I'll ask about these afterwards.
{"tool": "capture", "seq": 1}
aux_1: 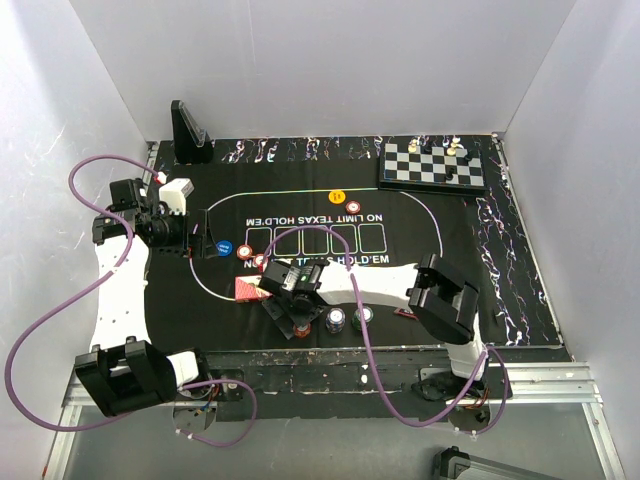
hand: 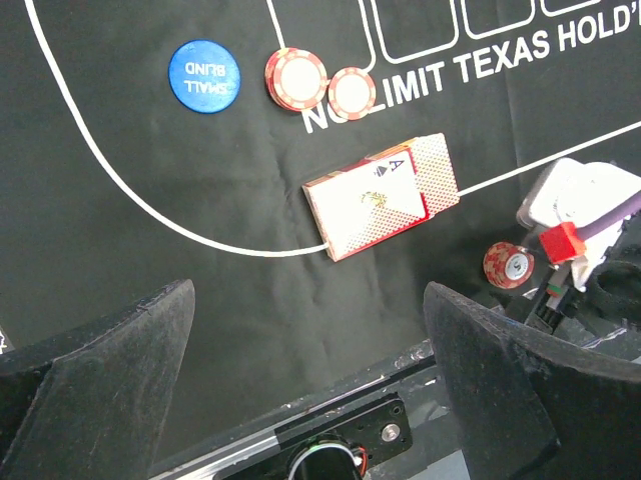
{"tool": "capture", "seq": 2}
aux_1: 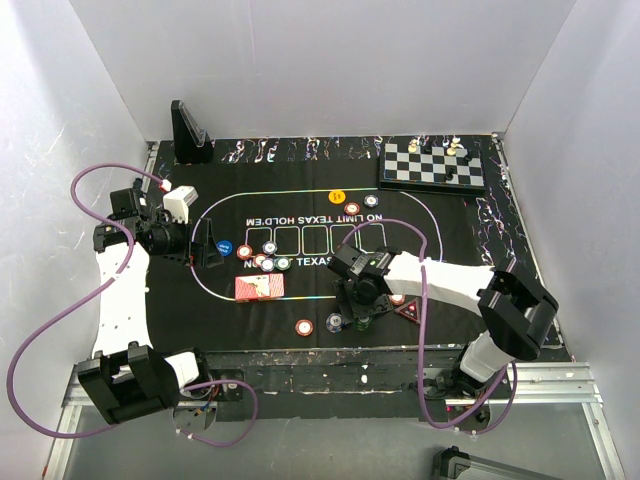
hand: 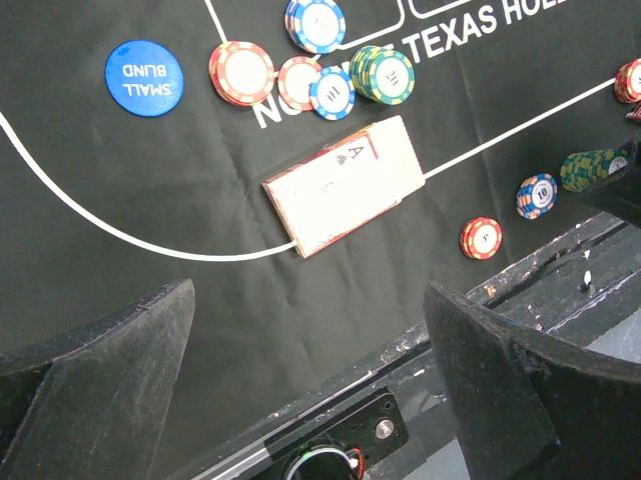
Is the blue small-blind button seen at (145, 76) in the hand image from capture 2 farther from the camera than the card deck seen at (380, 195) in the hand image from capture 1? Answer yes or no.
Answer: no
